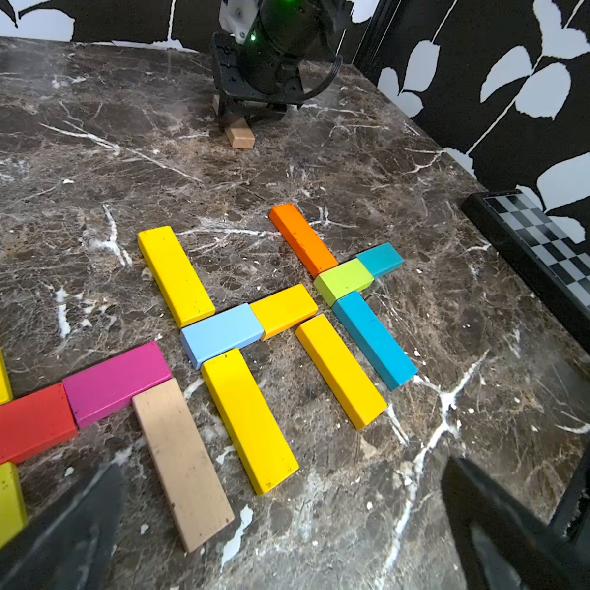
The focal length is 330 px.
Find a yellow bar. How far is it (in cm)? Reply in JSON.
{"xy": [173, 271], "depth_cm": 27.5}
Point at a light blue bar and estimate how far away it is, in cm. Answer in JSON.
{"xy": [228, 330], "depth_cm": 26.2}
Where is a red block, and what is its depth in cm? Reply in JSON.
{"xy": [15, 431], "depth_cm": 18.4}
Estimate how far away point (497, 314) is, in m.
0.41
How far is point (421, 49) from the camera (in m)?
0.70
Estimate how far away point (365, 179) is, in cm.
49.2
